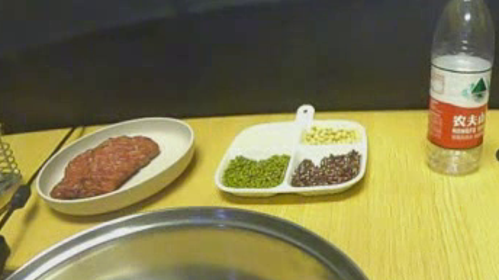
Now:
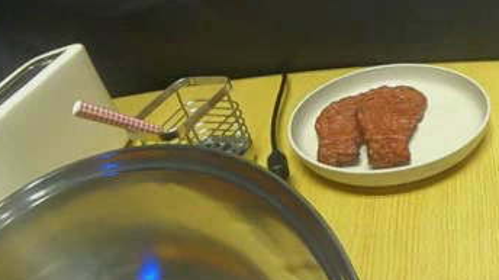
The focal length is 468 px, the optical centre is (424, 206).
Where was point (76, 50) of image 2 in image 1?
out of view
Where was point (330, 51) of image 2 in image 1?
[109, 105]
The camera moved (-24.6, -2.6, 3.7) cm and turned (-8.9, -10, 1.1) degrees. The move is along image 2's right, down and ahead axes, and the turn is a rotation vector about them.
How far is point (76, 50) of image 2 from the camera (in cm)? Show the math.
Same point in image 1: out of view, so can't triangulate
Estimated depth ≈ 38.8 cm
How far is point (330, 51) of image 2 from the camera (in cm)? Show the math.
Same point in image 1: (109, 105)
Lens distortion: too large to triangulate
Estimated depth ≈ 58.4 cm
